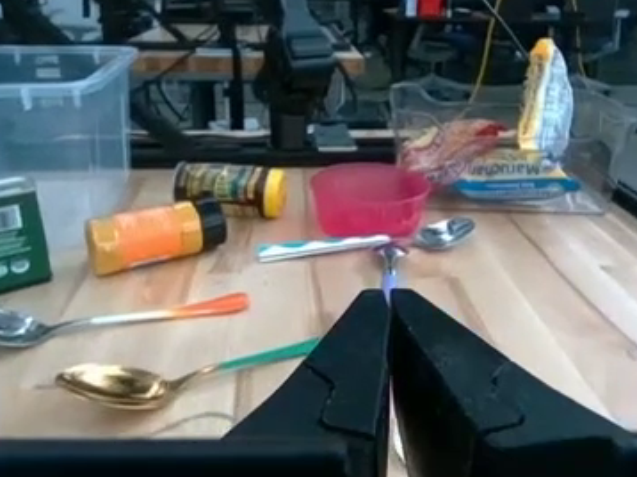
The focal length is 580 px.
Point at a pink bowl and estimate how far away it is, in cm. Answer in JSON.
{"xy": [356, 205], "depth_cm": 53.4}
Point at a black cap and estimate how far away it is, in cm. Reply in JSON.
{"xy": [214, 226], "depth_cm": 50.8}
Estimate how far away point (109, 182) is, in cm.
59.9
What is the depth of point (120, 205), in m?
0.618
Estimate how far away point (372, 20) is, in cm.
490.2
